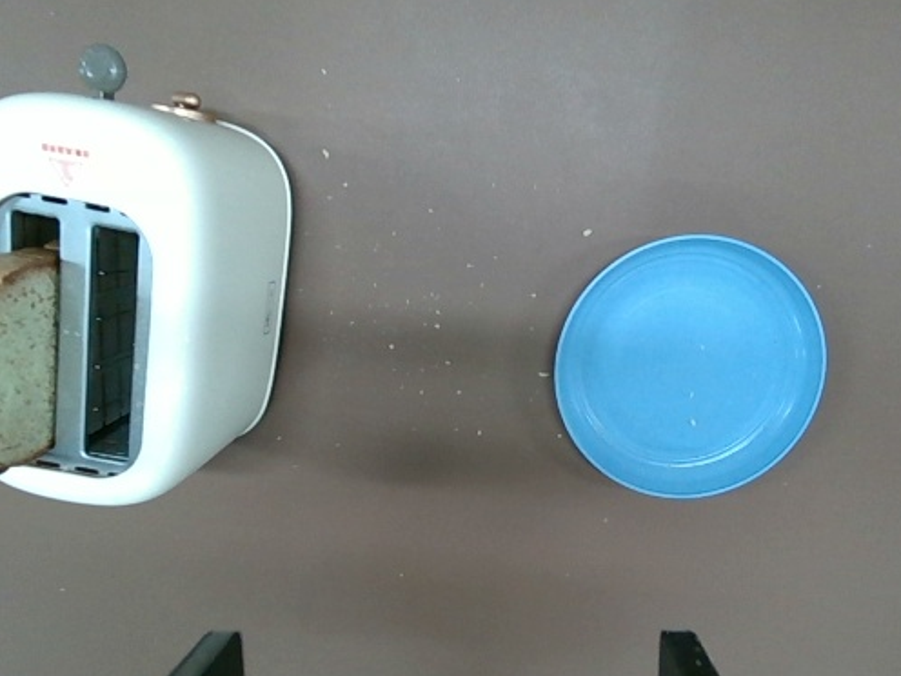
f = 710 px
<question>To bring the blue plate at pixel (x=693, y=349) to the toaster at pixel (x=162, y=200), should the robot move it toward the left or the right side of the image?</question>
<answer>Left</answer>
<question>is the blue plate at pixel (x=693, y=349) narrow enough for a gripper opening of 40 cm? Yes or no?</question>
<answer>Yes</answer>
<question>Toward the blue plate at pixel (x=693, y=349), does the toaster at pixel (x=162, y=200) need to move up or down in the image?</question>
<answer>Down</answer>
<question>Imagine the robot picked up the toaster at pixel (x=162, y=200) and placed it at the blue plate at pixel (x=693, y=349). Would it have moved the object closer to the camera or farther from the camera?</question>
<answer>Farther</answer>
